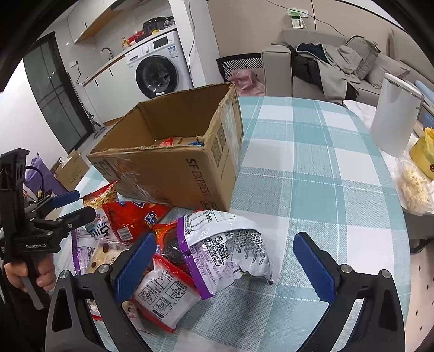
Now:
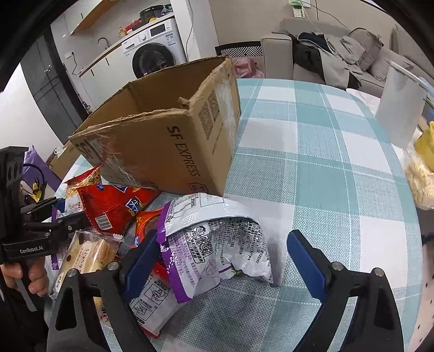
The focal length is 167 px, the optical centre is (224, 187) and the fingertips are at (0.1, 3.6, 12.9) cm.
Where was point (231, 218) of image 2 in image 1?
[240, 229]
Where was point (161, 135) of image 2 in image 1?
[180, 164]
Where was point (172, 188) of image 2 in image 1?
[184, 204]
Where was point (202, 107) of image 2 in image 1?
[213, 142]
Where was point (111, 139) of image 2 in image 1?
[132, 162]
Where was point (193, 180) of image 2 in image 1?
[204, 199]
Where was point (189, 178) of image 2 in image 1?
[201, 197]
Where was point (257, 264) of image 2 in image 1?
[259, 265]
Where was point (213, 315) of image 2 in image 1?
[222, 309]
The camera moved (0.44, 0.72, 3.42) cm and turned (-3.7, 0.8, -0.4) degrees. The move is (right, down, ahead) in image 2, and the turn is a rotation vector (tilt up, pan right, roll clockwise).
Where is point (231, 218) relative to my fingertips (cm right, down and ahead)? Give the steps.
Same point in image 1: (240, 229)
Lens distortion: small
Without the rotation = (240, 229) rotated by (3.7, -0.8, 0.4) degrees = (237, 218)
Parallax in x = 237 - 231 = 6 px, too small to triangulate
Depth ≈ 10.9 cm
Right of the camera = (x - centre x) · depth / focal length = (231 - 224) · 10.9 / 167 = 0.5 cm
Down from the camera = (y - centre y) · depth / focal length = (218 - 187) · 10.9 / 167 = 2.0 cm
From the fingertips = (right, down, depth) - fingertips = (0.5, 2.0, 10.9) - (0.1, 3.6, 12.9) = (0.4, -1.6, -2.0) cm
Between the fingers? no
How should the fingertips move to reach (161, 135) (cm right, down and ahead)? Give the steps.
Same point in image 1: (180, 164)
Lens distortion: too large to triangulate
Depth ≈ 11.5 cm
Right of the camera ≈ -4.7 cm
Down from the camera ≈ -3.9 cm
From the fingertips = (right, down, depth) - fingertips = (-4.7, -3.9, 11.5) - (0.1, 3.6, 12.9) = (-4.8, -7.5, -1.4) cm
Between the fingers? no
